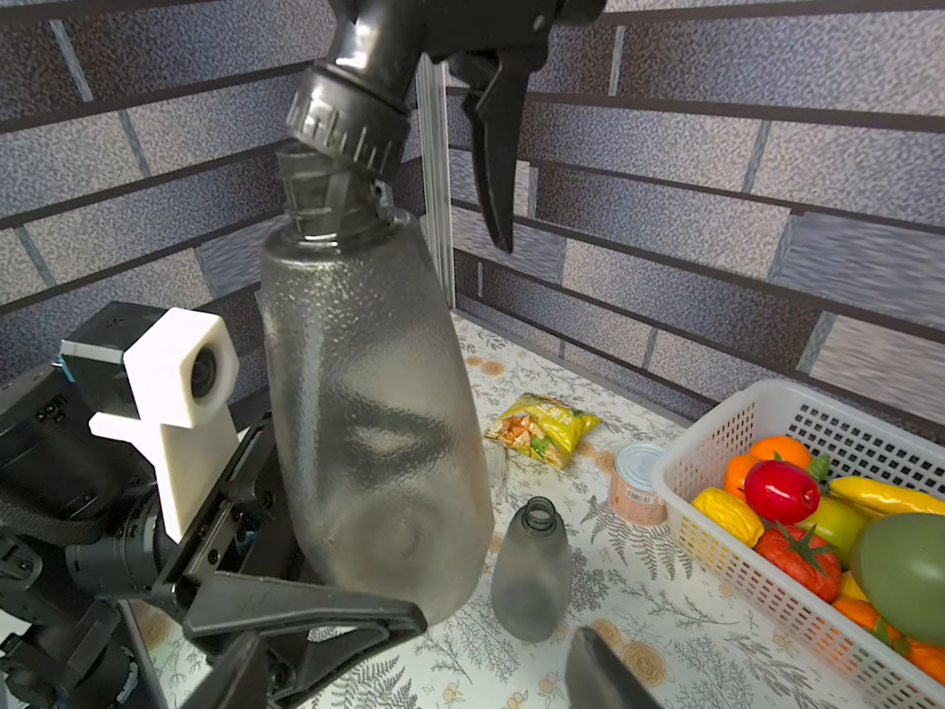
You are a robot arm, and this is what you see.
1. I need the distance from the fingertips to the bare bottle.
About 37.4 cm
